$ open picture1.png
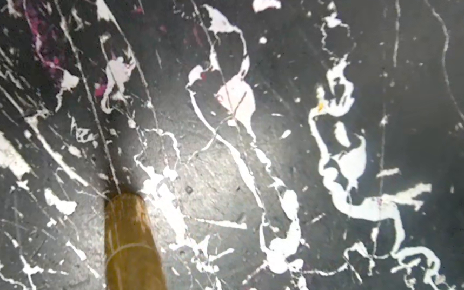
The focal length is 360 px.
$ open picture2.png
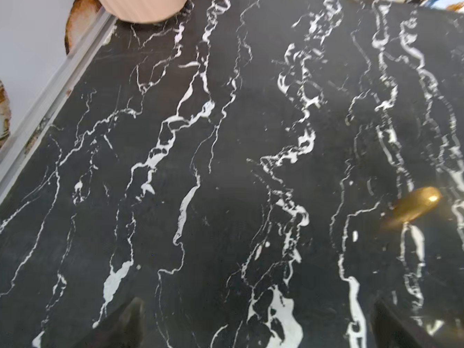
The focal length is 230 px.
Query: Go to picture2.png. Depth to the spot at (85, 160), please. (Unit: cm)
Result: In camera coordinates, the spot at (85, 160) has a depth of 22.7 centimeters.
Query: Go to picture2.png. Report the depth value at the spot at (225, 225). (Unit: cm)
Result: The spot at (225, 225) is at a depth of 19.2 centimeters.
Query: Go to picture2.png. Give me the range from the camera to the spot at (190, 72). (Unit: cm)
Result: The spot at (190, 72) is at a depth of 27.1 centimeters.
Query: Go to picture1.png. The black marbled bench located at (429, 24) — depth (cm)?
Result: In camera coordinates, the black marbled bench located at (429, 24) has a depth of 16.3 centimeters.
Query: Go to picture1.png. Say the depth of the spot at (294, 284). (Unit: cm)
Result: Looking through the camera, the spot at (294, 284) is about 19.0 centimeters away.
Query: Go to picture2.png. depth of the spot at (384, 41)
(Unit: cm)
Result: The camera depth at the spot at (384, 41) is 28.5 centimeters.
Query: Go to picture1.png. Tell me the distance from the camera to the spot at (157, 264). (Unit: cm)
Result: The range from the camera to the spot at (157, 264) is 11.5 centimeters.
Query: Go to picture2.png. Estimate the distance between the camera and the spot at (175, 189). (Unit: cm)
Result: The z-distance from the camera to the spot at (175, 189) is 20.9 centimeters.
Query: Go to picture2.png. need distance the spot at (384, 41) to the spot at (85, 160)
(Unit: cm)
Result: Measured in 3D, the distance from the spot at (384, 41) to the spot at (85, 160) is 36.7 centimeters.
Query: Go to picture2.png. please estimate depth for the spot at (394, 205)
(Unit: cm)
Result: The spot at (394, 205) lies at roughly 19.0 centimeters from the camera.
